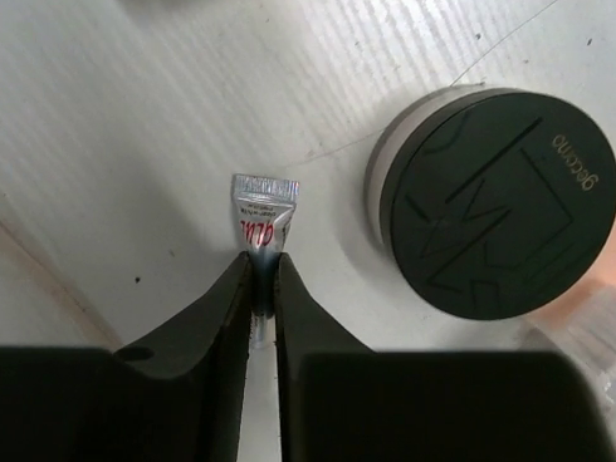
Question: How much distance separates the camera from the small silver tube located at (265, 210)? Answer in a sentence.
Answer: The camera is 5.6 inches from the small silver tube located at (265, 210).

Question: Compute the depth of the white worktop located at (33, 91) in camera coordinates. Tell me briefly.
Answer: 4.9 inches.

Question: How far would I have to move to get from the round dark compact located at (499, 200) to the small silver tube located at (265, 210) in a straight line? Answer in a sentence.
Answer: I get 2.5 inches.

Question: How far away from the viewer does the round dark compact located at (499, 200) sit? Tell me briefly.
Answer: Close to 4.9 inches.

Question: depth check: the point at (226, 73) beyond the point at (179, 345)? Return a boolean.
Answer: true

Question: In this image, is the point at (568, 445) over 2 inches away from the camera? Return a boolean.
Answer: false

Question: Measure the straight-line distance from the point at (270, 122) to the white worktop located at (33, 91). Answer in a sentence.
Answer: I get 2.5 inches.

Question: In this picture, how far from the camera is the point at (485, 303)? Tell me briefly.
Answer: Estimated at 5.3 inches.

